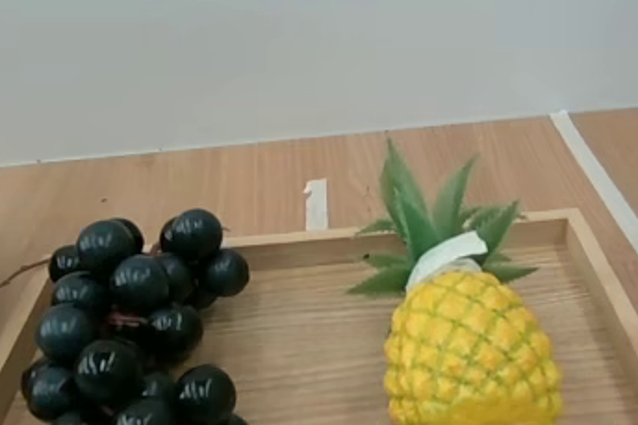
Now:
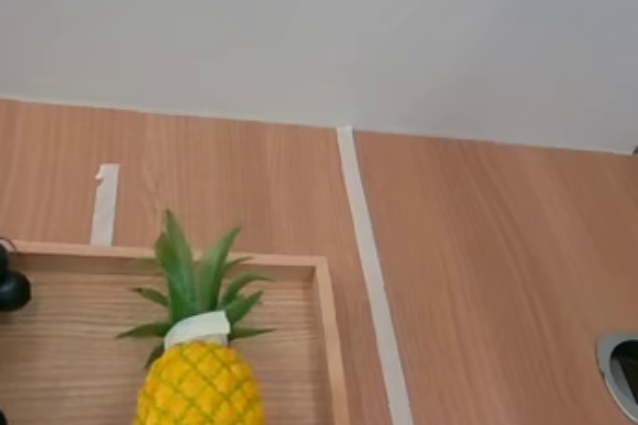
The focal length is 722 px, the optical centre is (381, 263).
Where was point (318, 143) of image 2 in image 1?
[533, 130]
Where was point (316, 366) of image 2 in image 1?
[595, 323]
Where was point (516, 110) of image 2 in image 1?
out of view
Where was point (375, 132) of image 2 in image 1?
[595, 111]
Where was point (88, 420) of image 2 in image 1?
[325, 405]
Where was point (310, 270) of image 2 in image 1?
[561, 224]
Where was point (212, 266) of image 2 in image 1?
[448, 198]
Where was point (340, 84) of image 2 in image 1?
[545, 60]
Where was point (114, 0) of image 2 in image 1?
[300, 13]
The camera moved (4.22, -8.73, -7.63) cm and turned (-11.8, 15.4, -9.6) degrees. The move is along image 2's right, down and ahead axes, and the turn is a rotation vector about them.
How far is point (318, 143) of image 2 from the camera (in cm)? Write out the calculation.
Match in image 1: (533, 130)
Lens distortion: small
With the camera's turn undone = (533, 130) rotated by (11.8, -15.4, 9.6) degrees = (373, -14)
Disparity in y = -14 − 143 = -157 px
Pixels from centre = -14 − 263 = -277 px
Depth = (focal length × move down − pixels from centre × move ahead) / disparity = (722 × (-8.73) − (-277) × (-7.63)) / (-157) = (-6303.06 − 2113.51) / (-157) = -8416.57 / (-157) = 53.6 cm
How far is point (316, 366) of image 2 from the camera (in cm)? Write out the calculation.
Match in image 1: (595, 323)
Lens distortion: small
With the camera's turn undone = (595, 323) rotated by (11.8, -15.4, 9.6) degrees = (395, 192)
Disparity in y = 192 − 366 = -174 px
Pixels from centre = 192 − 263 = -71 px
Depth = (focal length × move down − pixels from centre × move ahead) / disparity = (722 × (-8.73) − (-71) × (-7.63)) / (-174) = (-6303.06 − 541.73) / (-174) = -6844.79 / (-174) = 39.3 cm
